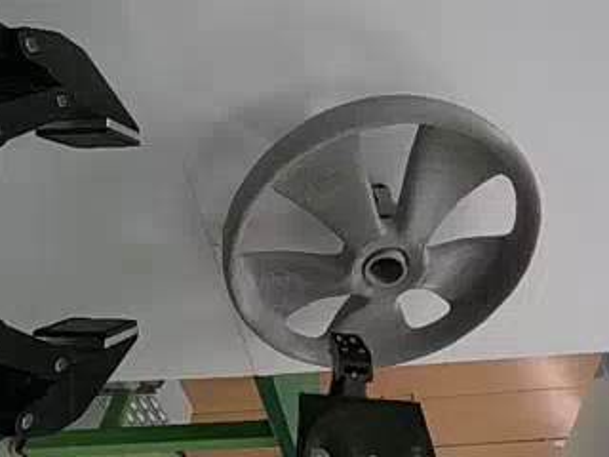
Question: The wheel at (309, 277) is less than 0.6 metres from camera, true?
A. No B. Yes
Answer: B

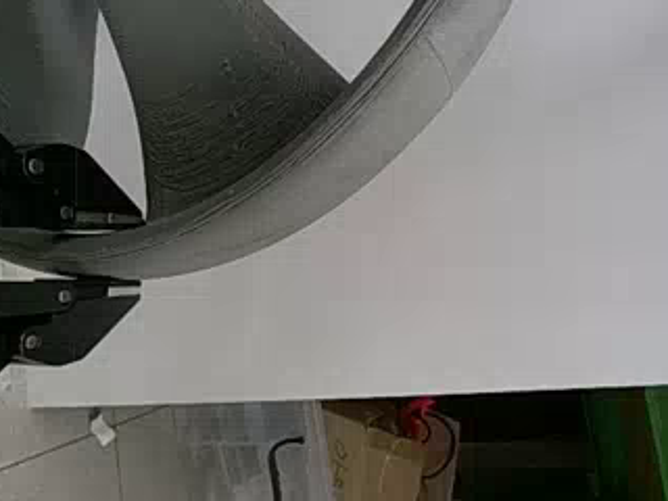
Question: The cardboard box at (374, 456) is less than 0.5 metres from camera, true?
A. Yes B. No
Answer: B

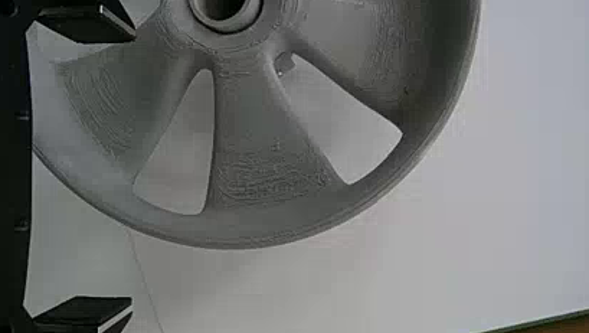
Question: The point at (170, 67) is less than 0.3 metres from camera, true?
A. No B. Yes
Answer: B

